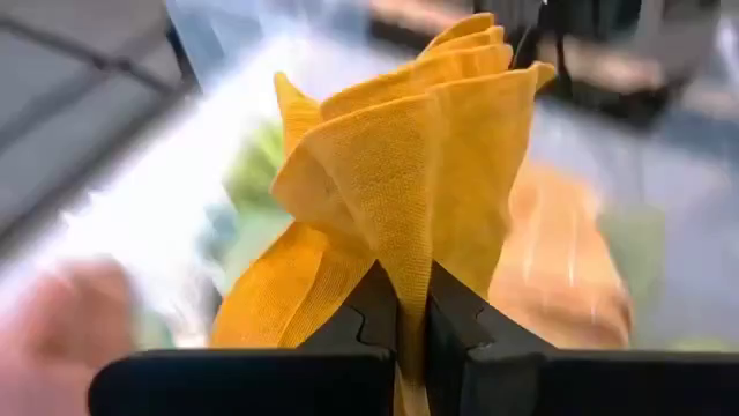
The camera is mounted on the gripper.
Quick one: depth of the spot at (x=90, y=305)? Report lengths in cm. 27.6 cm
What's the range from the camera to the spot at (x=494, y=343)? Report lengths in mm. 60 mm
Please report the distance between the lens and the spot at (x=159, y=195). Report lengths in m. 0.378 m
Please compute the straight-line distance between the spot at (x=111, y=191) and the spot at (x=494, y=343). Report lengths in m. 0.428 m
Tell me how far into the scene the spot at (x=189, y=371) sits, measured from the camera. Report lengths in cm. 3.4 cm
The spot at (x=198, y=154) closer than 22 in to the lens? yes
